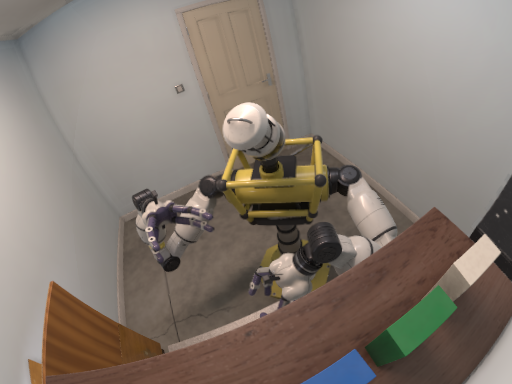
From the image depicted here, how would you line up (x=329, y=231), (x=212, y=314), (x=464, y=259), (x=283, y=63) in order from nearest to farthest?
(x=464, y=259)
(x=329, y=231)
(x=212, y=314)
(x=283, y=63)

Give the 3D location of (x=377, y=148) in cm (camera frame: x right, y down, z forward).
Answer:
(114.9, -41.1, 199.0)

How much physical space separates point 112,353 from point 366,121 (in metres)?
2.394

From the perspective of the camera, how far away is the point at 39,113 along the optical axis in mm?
1457

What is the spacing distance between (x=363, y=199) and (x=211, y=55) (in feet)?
6.688

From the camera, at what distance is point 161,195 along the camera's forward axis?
2.780 m

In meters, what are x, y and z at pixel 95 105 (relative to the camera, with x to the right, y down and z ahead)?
(-1.612, -0.869, 1.863)

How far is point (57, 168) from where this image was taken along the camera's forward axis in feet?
5.321

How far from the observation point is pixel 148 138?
2315 mm

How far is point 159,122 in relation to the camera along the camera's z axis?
226.9 centimetres

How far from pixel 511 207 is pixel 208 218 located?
968mm

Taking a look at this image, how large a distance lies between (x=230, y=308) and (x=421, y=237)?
5.551ft

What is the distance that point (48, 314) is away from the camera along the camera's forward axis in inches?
14.63

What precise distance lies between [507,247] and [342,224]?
5.888ft

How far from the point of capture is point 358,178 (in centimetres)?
100.3

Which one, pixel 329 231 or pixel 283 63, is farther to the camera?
pixel 283 63

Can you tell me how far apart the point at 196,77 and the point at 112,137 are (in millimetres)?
1091

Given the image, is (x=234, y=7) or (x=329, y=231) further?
(x=234, y=7)

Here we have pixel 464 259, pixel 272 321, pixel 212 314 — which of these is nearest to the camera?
pixel 464 259

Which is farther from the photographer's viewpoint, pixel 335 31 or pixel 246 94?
pixel 246 94

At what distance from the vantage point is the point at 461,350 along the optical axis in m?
0.164

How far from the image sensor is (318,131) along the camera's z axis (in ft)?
9.594

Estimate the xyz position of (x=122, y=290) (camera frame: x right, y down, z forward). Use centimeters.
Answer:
(-133.8, 98.7, 194.6)
